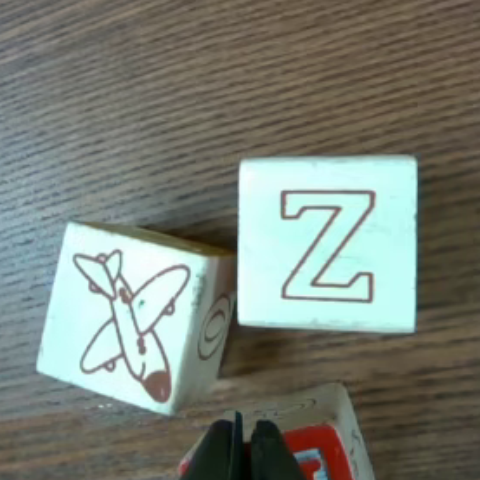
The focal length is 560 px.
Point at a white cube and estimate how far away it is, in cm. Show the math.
Position in the image: (326, 207)
Opposite edges: (240, 244), (416, 244)
Size in the image = 416 - 240 = 176 px
Actual size ≈ 2.9 cm
Distance from the camera = focal length * actual size / size in the image = 560 * 2.9 / 176 = 9.2 cm
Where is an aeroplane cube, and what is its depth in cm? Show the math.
Position in the image: (141, 305)
Opposite edges: (118, 396), (158, 235)
Size in the image = sqrt((158 - 118)^2 + (396 - 235)^2) = 166 px
Actual size ≈ 3.0 cm
Distance from the camera = focal length * actual size / size in the image = 560 * 3.0 / 166 = 10.1 cm
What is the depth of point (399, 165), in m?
0.092
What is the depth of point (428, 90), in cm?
11.9
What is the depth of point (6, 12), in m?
0.143
